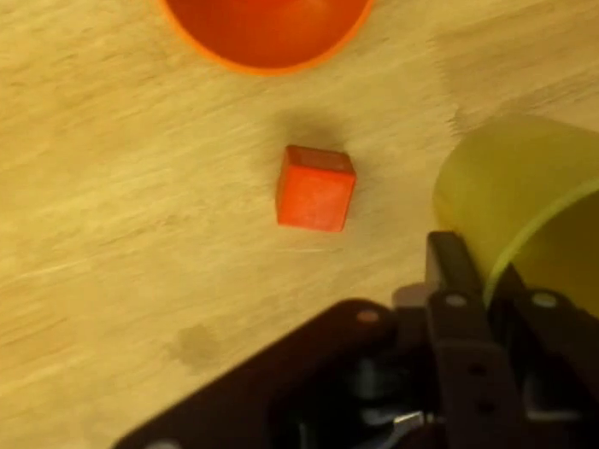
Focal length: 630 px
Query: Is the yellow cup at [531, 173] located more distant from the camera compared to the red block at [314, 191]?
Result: No.
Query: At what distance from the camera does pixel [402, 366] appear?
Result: 12.2 centimeters.
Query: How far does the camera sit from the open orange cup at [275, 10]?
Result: 28.2 centimeters.
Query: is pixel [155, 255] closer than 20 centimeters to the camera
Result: No.
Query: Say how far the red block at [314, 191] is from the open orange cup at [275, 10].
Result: 9.7 centimeters.
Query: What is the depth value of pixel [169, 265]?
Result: 38.4 centimeters.
